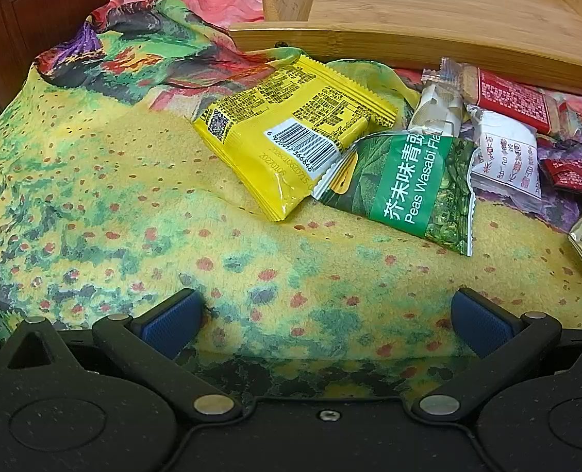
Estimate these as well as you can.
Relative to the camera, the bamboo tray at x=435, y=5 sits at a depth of 260 millimetres.
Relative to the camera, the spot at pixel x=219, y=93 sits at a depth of 194 millimetres.
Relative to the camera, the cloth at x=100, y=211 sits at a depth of 171 millimetres.
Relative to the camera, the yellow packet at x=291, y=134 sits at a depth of 171 millimetres.
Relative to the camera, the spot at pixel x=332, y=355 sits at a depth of 134 millimetres.
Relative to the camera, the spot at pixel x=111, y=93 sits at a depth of 226 millimetres.
